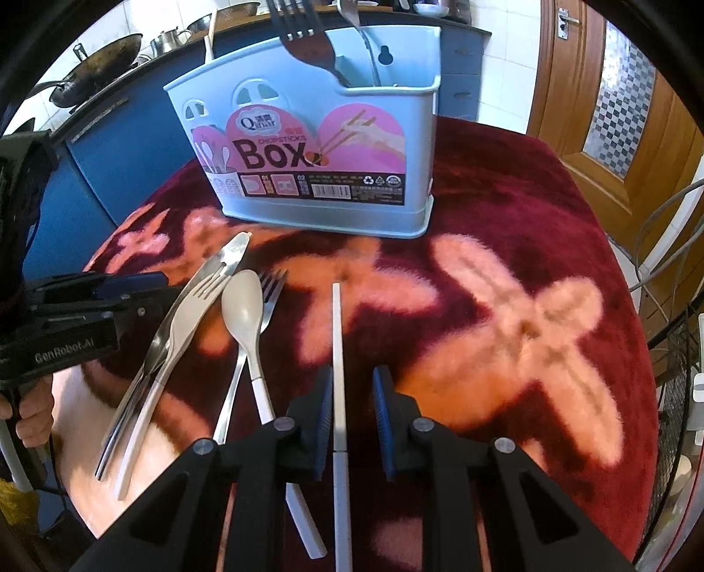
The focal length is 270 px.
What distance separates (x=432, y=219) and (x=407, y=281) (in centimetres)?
6.8

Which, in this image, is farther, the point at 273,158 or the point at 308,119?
the point at 273,158

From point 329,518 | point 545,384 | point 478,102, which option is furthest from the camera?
point 478,102

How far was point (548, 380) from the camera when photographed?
10.9 cm

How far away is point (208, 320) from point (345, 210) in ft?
0.375

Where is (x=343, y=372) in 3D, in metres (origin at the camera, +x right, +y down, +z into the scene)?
(-0.005, 0.031, 0.125)

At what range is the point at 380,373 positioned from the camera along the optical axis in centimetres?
11.2

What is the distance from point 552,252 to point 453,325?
0.116 meters

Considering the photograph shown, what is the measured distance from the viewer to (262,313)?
144 mm

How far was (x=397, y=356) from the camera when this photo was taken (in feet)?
0.419

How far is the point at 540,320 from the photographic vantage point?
0.132 metres

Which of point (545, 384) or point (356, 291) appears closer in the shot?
point (545, 384)

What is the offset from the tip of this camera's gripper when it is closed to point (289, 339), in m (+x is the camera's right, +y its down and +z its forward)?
(-0.034, -0.019, 0.008)

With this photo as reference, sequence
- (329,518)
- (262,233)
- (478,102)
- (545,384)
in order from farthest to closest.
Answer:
(478,102), (262,233), (545,384), (329,518)

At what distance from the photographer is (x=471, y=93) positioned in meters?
0.932

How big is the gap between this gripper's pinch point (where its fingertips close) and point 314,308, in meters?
0.046

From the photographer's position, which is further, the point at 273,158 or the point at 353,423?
the point at 273,158

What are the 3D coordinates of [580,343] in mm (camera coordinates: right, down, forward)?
(137, 23, 119)

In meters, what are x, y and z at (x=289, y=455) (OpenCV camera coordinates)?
(-0.019, 0.044, 0.069)

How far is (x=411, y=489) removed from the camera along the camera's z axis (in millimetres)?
92

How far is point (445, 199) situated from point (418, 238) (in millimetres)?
57

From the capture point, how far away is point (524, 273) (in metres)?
0.154

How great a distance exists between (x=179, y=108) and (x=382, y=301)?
206mm

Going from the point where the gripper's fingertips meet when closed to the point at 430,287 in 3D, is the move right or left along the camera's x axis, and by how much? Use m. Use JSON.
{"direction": "right", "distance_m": 0.043}

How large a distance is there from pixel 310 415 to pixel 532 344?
0.120 metres

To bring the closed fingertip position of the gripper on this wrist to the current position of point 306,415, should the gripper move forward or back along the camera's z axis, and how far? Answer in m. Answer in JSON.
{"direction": "back", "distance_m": 0.044}

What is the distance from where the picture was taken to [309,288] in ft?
0.516
